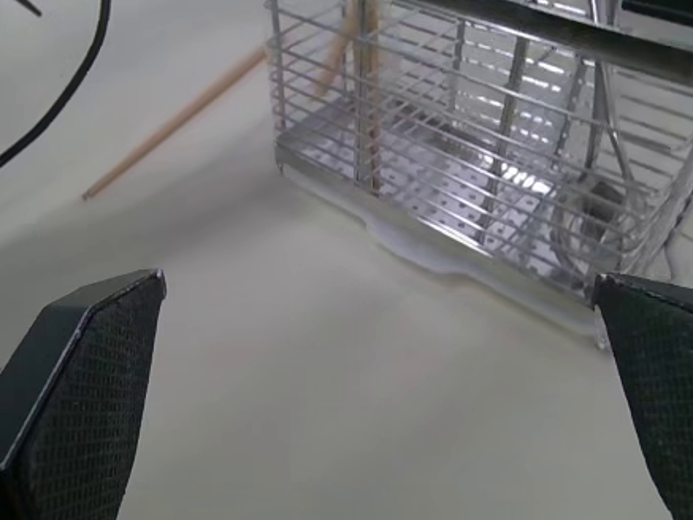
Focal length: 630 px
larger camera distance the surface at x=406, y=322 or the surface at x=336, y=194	surface at x=336, y=194
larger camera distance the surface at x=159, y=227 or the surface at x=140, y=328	surface at x=159, y=227
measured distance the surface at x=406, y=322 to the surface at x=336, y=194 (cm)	9.5
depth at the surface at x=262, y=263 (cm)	32.0
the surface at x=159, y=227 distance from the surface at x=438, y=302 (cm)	15.5
